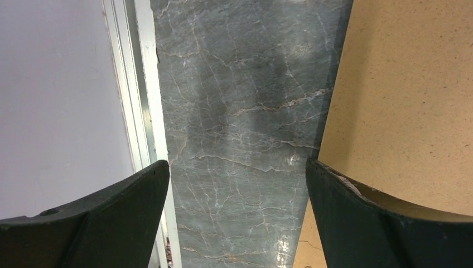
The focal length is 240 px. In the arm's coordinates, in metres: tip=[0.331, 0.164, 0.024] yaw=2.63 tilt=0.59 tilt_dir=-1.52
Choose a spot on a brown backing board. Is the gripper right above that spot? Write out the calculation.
Brown backing board: pixel (398, 139)
Where the gripper would land: (245, 153)
Gap right in the image ≈ 0.087 m
Gap up in the image ≈ 0.021 m
Image right, in the arm's axes = (cos(yaw), sin(yaw)) = (cos(2.63), sin(2.63)) = (-0.872, 0.490)
Image up, in the arm's axes = (-sin(yaw), cos(yaw)) = (-0.490, -0.872)
Move = gap right × image right + gap up × image up = 0.087 × (-0.872, 0.490) + 0.021 × (-0.490, -0.872) = (-0.086, 0.024) m
New position = tip + move = (0.331, 0.164) + (-0.086, 0.024) = (0.245, 0.188) m
Length of the move = √((-0.086)² + 0.024²) = 0.089 m
Lined up (within 0.02 m)? 0.089 ≥ 0.02, so no
